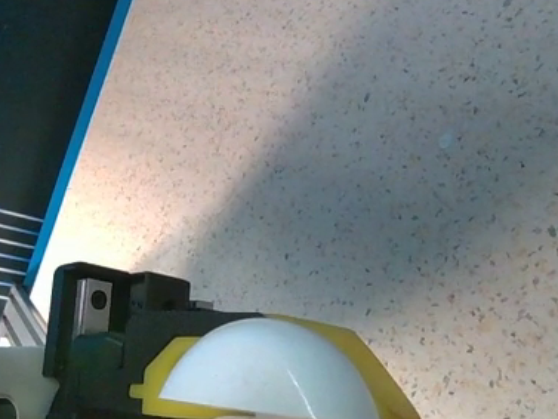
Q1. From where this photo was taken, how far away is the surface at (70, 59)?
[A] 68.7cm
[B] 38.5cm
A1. A

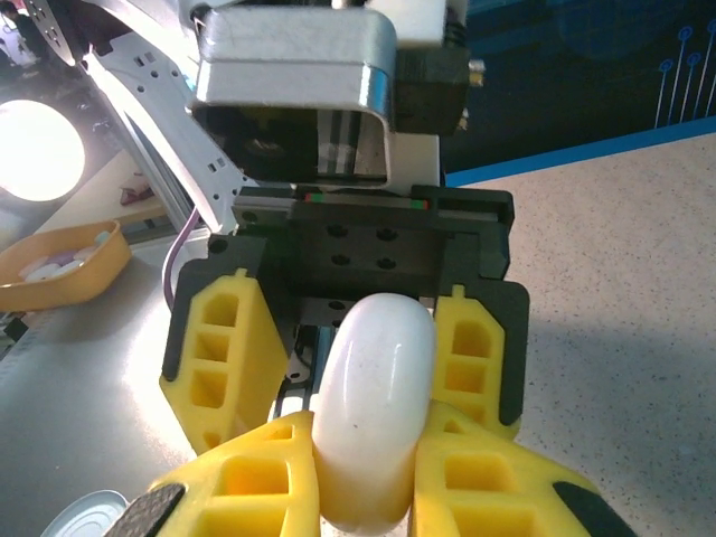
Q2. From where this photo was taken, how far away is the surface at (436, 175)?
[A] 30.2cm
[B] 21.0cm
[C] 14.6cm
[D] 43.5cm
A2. C

